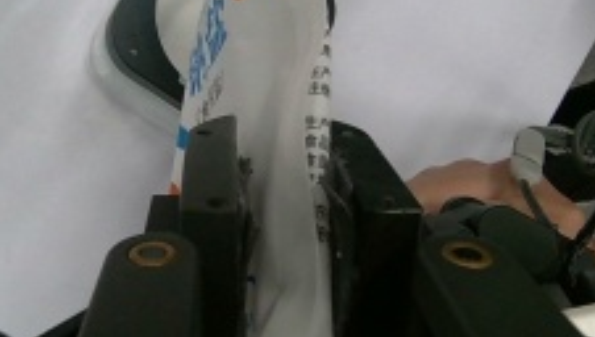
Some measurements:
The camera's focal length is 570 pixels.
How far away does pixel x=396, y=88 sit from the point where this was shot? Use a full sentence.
The camera is separated from pixel x=396, y=88 by 0.343 m.
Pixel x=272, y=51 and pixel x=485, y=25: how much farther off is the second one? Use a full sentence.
Relative to the camera, pixel x=485, y=25 is deeper than pixel x=272, y=51 by 0.272 m.
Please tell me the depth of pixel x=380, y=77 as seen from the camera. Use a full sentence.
The depth of pixel x=380, y=77 is 0.337 m.
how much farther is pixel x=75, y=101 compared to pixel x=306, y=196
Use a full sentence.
Pixel x=75, y=101 sits deeper in the scene than pixel x=306, y=196, by 0.170 m.
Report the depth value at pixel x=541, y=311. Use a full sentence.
From the viewpoint of this photo, pixel x=541, y=311 is 0.068 m away.
